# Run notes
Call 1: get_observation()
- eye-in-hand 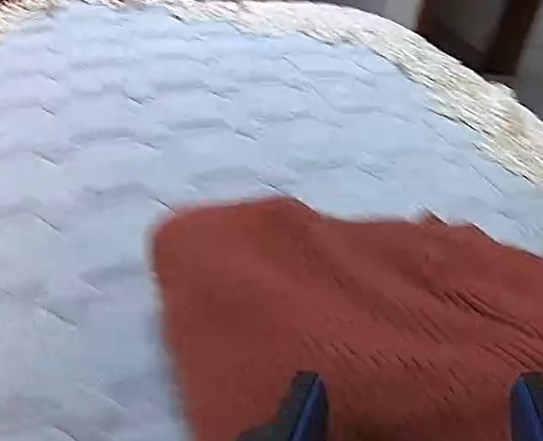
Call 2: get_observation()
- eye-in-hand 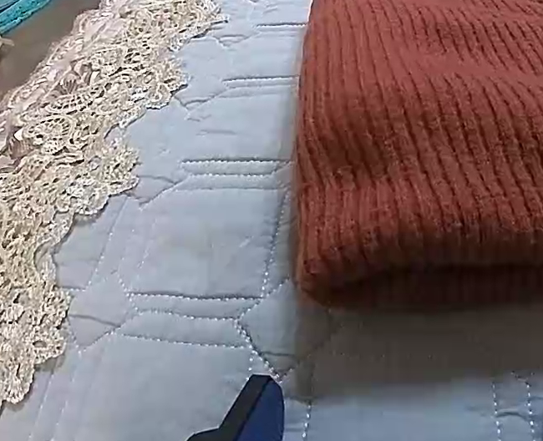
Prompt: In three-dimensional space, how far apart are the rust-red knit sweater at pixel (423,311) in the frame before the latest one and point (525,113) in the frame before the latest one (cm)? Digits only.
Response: 35.4

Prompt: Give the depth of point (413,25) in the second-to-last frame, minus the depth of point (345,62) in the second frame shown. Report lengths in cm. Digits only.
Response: 217.8

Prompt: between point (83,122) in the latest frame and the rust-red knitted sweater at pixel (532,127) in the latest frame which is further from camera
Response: point (83,122) in the latest frame

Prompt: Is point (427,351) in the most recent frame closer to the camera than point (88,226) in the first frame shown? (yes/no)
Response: yes

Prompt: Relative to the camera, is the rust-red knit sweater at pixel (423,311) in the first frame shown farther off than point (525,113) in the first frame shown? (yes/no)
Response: no

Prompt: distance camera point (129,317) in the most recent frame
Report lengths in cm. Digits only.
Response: 15.3

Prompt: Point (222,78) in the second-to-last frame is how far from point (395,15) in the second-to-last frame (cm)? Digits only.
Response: 218.8

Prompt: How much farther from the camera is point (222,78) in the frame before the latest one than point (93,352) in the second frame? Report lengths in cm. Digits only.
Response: 25.0

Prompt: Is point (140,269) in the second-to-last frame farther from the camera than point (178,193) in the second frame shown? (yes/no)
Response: yes

